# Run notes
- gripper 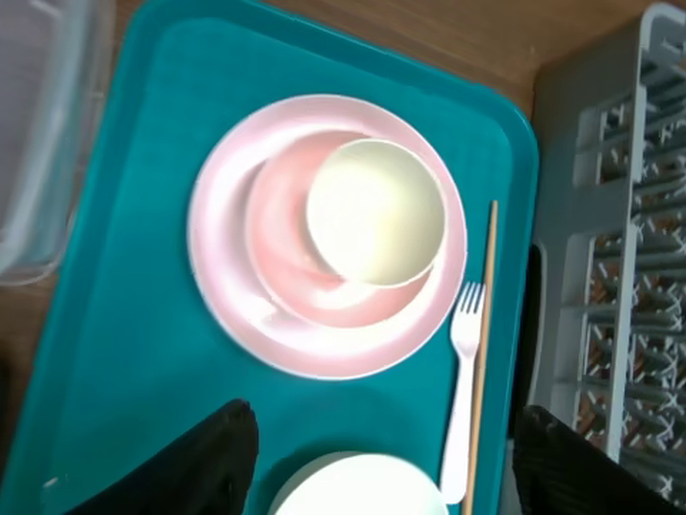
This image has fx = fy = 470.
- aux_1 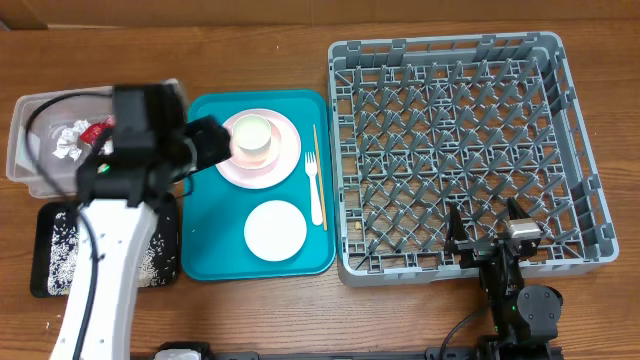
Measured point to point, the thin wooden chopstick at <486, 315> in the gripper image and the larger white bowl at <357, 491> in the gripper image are 15.8 cm apart.
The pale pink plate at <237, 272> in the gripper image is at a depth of 29.1 cm.
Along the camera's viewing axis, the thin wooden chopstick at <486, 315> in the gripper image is 35.8 cm out.
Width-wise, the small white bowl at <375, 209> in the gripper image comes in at 7.5 cm.
